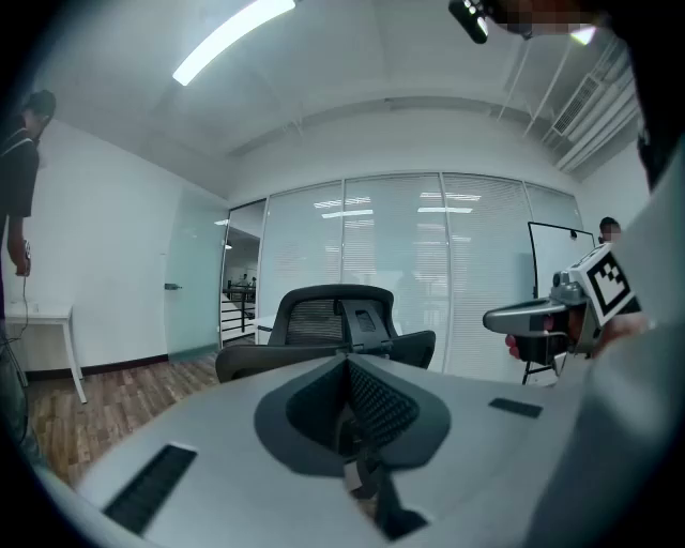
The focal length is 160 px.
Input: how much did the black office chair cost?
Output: can't tell from the photo
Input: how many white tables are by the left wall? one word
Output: One
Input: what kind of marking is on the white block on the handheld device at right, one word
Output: Checkered
Input: For this image, determine the depth of the chair located at (333, 322). Measure in m. Return JSON.
Output: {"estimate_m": 0.31}
